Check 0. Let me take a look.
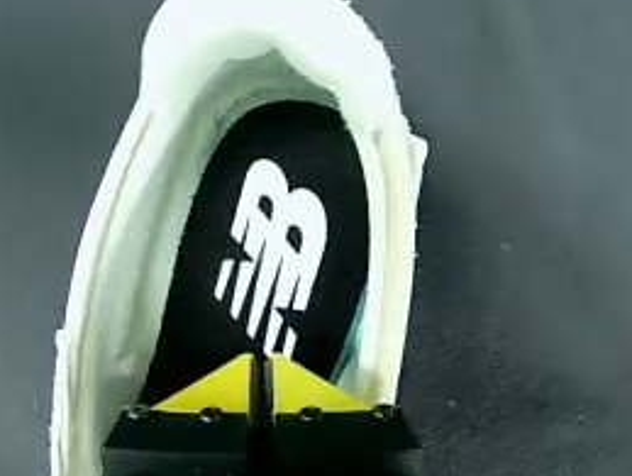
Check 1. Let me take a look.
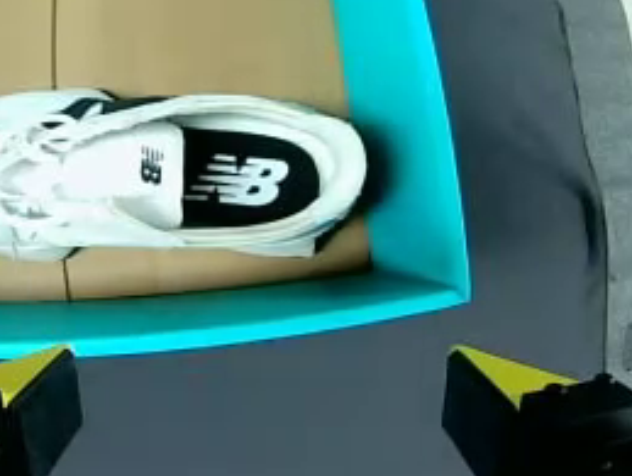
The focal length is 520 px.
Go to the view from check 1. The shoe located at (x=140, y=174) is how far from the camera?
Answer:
The picture puts the shoe located at (x=140, y=174) at a depth of 24.5 cm.
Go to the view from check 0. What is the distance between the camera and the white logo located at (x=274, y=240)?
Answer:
The white logo located at (x=274, y=240) sits 14.9 cm from the camera.
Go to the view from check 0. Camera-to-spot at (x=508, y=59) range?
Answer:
In camera coordinates, the spot at (x=508, y=59) has a depth of 18.8 cm.
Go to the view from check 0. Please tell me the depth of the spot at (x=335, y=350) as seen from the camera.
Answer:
The range from the camera to the spot at (x=335, y=350) is 14.6 cm.
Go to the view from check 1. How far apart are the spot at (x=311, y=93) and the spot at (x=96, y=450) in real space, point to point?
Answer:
The distance from the spot at (x=311, y=93) to the spot at (x=96, y=450) is 30.5 cm.
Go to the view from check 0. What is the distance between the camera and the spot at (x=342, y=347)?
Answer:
Looking through the camera, the spot at (x=342, y=347) is about 14.4 cm away.
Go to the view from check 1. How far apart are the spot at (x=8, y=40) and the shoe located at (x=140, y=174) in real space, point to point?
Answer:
Measured point to point, the spot at (x=8, y=40) and the shoe located at (x=140, y=174) are 18.9 cm apart.
